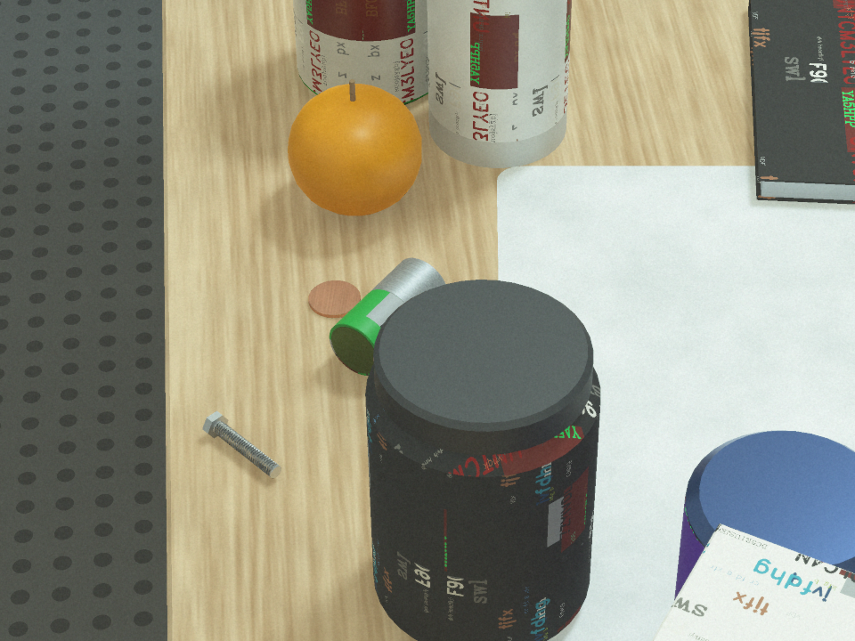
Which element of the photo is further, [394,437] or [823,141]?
[823,141]

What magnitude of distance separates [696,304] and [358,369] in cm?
14.9

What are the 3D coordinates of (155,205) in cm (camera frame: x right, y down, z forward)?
(-31.3, -13.3, 244.2)

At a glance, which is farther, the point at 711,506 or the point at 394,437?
the point at 394,437

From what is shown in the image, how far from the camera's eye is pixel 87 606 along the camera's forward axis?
78.86 inches

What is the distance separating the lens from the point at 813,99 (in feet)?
3.25

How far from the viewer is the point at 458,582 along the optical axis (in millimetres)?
733

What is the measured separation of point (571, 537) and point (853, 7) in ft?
1.37

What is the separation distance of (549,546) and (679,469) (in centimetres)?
12.1

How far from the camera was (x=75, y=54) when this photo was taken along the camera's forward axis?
2.66 meters

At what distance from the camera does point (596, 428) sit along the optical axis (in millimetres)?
719

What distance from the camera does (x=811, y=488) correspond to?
66.0cm

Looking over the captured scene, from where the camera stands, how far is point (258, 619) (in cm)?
78.2

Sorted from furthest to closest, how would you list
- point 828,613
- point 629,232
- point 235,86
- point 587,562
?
point 235,86 > point 629,232 > point 587,562 > point 828,613

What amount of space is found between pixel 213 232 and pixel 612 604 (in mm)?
271

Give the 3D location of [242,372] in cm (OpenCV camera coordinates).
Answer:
(-7.7, 2.2, 87.8)

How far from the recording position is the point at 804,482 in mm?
662
